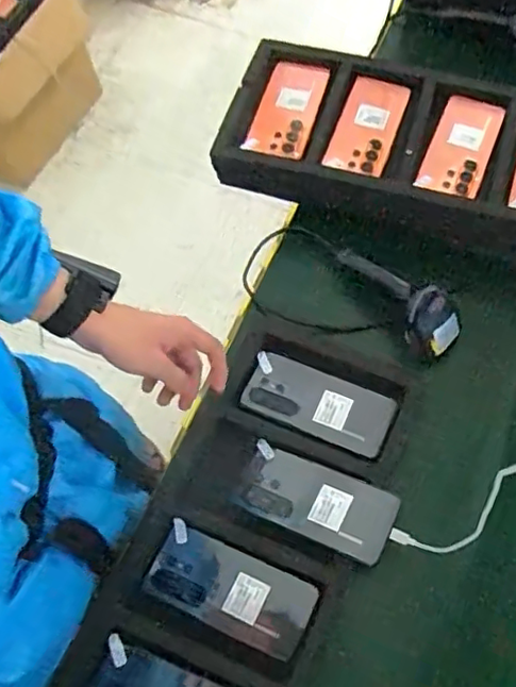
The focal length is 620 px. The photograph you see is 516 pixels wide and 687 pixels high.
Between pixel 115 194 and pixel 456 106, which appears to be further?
pixel 115 194

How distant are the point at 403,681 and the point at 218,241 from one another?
132.4 cm

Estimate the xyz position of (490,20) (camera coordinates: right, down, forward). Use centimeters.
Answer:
(37.1, -50.8, 96.4)

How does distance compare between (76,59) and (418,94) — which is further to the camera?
(76,59)

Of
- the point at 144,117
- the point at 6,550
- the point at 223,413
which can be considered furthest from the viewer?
the point at 144,117

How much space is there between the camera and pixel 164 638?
614 millimetres

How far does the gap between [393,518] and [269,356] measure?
0.791 feet

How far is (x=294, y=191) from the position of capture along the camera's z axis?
82.5 centimetres

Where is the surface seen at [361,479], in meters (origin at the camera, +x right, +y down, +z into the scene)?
(0.113, 0.147, 0.654)

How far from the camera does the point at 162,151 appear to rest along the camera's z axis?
1.735 meters

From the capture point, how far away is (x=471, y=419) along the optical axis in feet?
2.180

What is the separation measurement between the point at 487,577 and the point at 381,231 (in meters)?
0.439

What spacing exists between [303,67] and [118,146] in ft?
3.094

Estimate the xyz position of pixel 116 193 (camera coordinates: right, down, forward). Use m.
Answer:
(-0.358, -0.389, 1.719)

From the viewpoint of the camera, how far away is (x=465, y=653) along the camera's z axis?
55.0 cm

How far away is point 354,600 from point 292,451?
170mm

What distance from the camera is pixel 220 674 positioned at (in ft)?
1.958

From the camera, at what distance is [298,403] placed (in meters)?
0.721

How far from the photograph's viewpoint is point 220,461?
0.694 metres

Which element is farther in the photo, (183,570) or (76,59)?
(76,59)

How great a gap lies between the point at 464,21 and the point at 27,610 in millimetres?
1014

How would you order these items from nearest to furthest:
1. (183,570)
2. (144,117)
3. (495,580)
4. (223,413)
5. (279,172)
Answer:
(495,580)
(183,570)
(223,413)
(279,172)
(144,117)

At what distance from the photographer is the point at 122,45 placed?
6.433 ft
